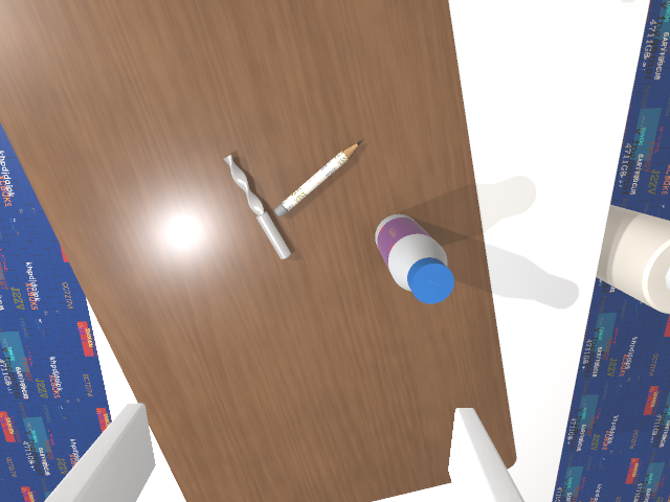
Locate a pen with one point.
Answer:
(315, 180)

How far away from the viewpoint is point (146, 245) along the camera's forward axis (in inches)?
15.31

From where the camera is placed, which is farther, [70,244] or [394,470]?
[394,470]

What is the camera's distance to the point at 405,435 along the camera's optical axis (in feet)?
1.54

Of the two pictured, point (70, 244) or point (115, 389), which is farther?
point (115, 389)

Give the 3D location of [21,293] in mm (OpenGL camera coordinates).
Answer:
(-935, -126, -1210)

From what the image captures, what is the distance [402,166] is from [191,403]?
336 millimetres

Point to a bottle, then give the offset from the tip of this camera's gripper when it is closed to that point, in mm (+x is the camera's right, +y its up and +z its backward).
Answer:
(415, 258), offset (67, 41, -193)

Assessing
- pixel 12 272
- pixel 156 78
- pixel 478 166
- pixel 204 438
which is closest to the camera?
pixel 156 78

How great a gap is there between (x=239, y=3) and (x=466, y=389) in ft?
1.45

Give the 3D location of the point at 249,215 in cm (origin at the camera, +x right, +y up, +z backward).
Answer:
(-8.1, 3.3, -38.5)

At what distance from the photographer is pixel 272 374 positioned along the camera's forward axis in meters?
0.44

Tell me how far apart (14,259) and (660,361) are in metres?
2.09

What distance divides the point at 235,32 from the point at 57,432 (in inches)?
60.91

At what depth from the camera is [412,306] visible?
0.42m

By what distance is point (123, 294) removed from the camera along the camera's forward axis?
0.40 meters

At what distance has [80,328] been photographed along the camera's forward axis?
1.25 meters

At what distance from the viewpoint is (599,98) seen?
36.9 cm

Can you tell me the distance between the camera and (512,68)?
1.174ft
